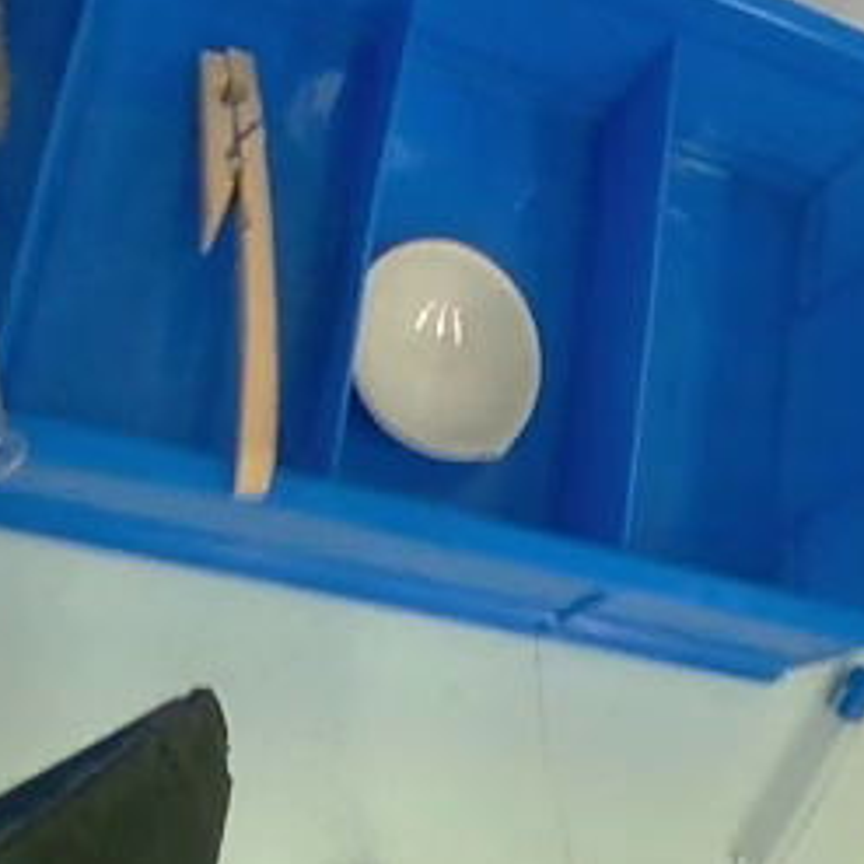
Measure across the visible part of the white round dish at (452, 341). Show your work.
Physical size: about 6.7 cm
Edge pixels: (447, 239), (447, 459)
Apparent size = 459 - 239 = 220 px
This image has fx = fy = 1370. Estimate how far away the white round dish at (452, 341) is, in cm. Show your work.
Distance from the camera = focal length * physical size / apparent size = 1370 * 6.7 / 220 = 41.7 cm
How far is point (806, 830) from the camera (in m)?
0.449
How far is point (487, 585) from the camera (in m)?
0.378
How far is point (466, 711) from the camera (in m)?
0.410
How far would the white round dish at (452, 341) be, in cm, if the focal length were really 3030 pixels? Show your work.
Distance from the camera = focal length * physical size / apparent size = 3030 * 6.7 / 220 = 92.3 cm
